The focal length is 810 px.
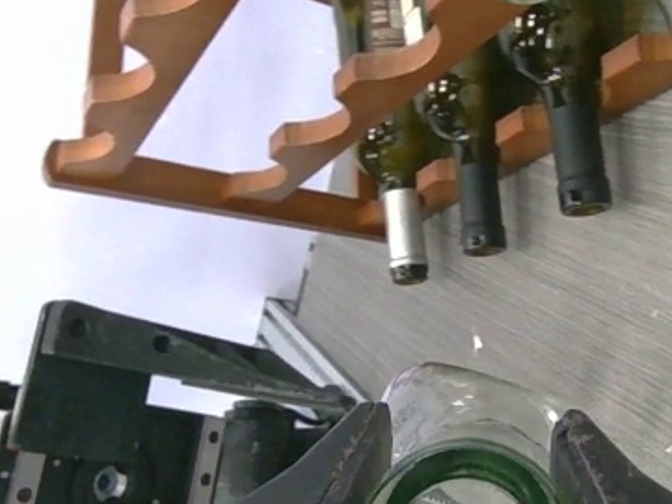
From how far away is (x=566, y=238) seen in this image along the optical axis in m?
0.487

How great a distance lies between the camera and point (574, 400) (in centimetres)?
45.8

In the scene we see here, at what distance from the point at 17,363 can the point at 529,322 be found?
1.879 feet

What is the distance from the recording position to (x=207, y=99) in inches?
34.12

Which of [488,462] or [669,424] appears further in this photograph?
[669,424]

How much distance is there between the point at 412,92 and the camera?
441mm

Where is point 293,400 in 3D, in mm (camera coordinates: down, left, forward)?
(63, 17, 342)

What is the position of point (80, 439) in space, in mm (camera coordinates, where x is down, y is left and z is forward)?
(77, 102, 345)

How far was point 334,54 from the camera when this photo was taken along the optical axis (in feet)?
2.938

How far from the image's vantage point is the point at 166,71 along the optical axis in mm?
438

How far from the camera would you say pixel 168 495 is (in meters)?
0.369

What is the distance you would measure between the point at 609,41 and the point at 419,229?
0.689 feet

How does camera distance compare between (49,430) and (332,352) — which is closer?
(49,430)

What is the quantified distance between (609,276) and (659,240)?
4.2 cm

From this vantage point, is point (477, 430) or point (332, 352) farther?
point (332, 352)

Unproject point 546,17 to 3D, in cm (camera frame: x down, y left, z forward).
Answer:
(-13.1, -11.7, 44.5)

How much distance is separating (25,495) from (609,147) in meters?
0.348

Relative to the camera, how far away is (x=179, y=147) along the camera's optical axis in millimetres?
871

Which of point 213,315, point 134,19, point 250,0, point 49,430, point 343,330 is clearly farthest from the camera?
point 213,315

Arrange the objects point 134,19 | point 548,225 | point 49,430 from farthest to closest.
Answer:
point 548,225
point 134,19
point 49,430

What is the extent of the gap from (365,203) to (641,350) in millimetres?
297

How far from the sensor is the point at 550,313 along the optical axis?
1.614 feet

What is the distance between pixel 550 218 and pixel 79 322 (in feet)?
0.957
